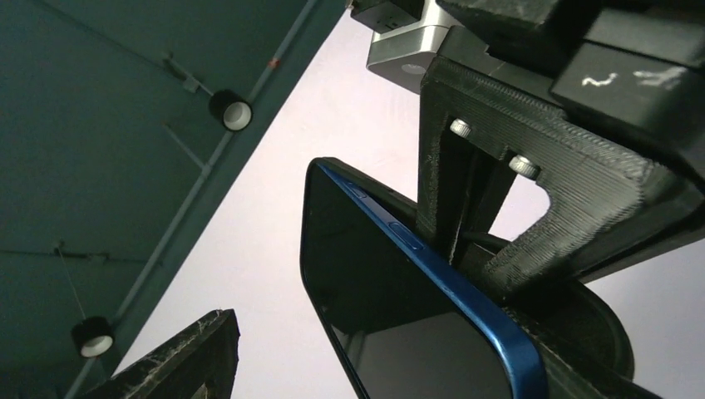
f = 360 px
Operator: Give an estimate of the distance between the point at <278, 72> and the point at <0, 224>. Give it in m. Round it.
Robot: 1.8
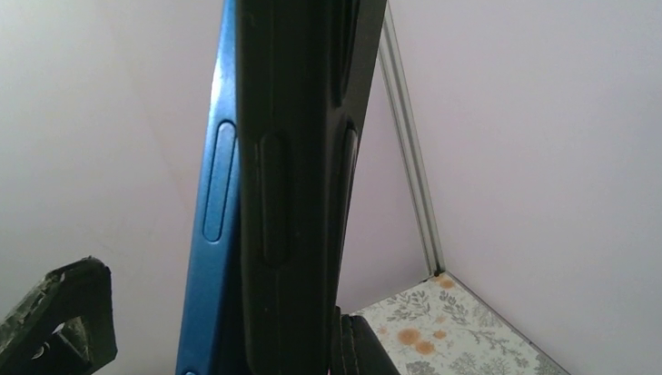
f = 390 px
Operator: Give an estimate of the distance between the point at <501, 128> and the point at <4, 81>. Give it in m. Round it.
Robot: 0.7
